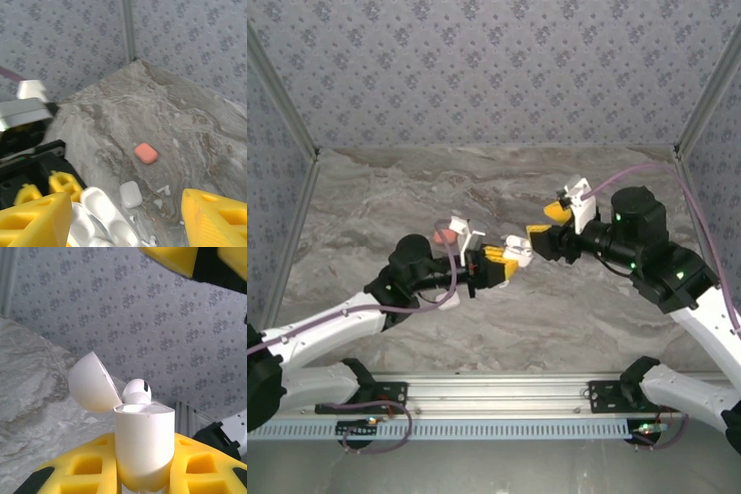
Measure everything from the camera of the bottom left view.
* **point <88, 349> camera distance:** 750 millimetres
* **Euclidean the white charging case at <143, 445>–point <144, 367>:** 657 millimetres
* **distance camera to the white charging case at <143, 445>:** 62 millimetres
